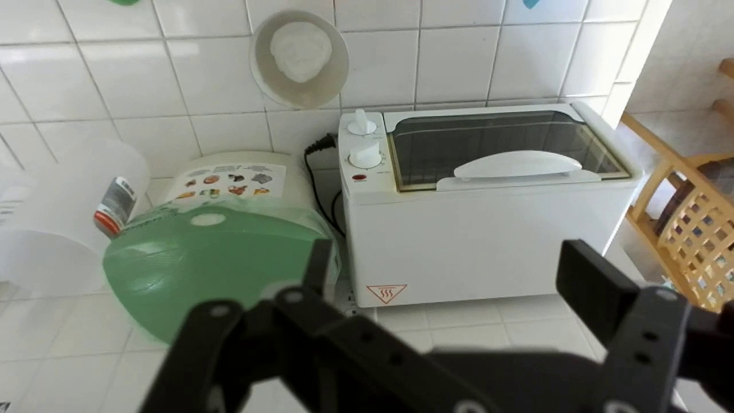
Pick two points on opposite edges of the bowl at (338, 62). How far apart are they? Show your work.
Physical size ~ 12.3 cm
Opposite edges: (249, 59), (348, 59)
Size in the image = 348 - 249 = 99 px
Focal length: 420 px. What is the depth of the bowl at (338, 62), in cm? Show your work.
Depth = focal length * physical size / size in the image = 420 * 12.3 / 99 = 52.2 cm
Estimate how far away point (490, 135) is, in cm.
56.3
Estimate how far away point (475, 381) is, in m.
0.085
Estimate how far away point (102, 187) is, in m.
0.556
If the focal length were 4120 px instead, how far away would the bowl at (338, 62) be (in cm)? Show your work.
Depth = focal length * physical size / size in the image = 4120 * 12.3 / 99 = 511.9 cm
